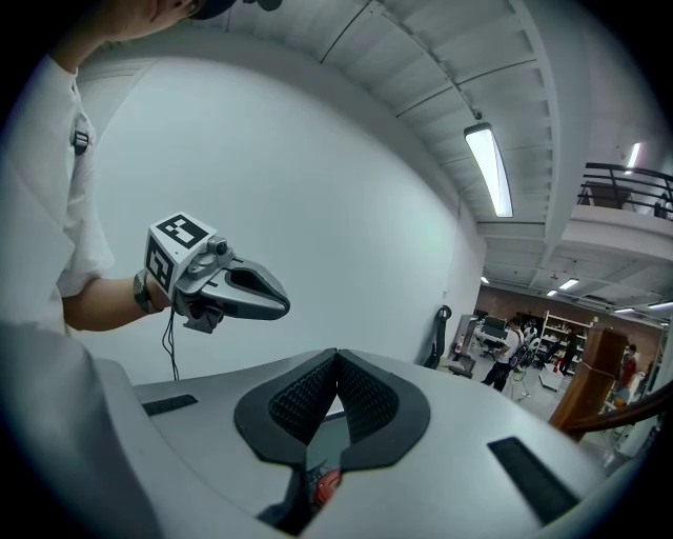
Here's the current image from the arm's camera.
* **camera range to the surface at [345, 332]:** 985 millimetres
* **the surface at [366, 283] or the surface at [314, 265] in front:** The surface at [314, 265]
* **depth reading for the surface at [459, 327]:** 2198 millimetres
